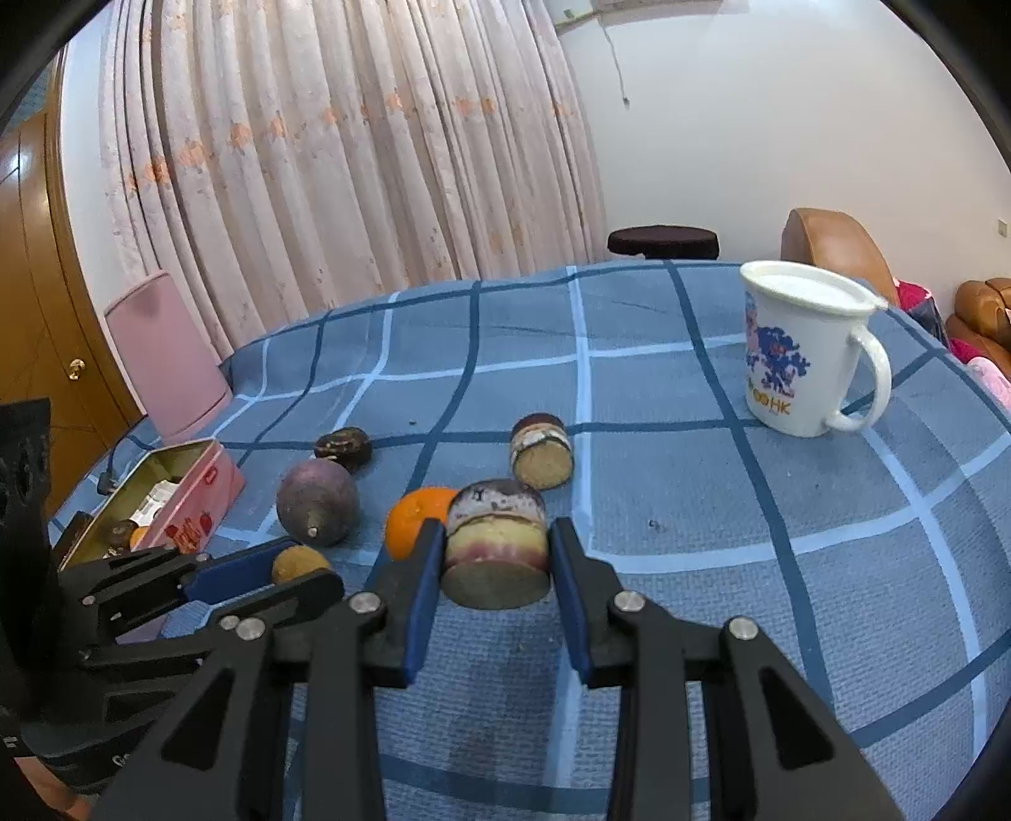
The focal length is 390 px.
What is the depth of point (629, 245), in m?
1.744
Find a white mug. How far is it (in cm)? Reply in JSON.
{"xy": [805, 317], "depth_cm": 15.2}
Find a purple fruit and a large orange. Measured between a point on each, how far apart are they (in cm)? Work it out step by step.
Purple fruit: pixel (317, 494), depth ≈ 19.0 cm
Large orange: pixel (426, 503), depth ≈ 17.5 cm
Difference in the image plane ≈ 6.3 cm
Depth difference = 19.0 − 17.5 = 1.5 cm
Distance = √(difference in the image plane² + depth difference²) = √(6.3² + 1.5²) = 6.5 cm
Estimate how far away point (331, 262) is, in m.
1.150
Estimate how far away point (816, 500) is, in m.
0.154
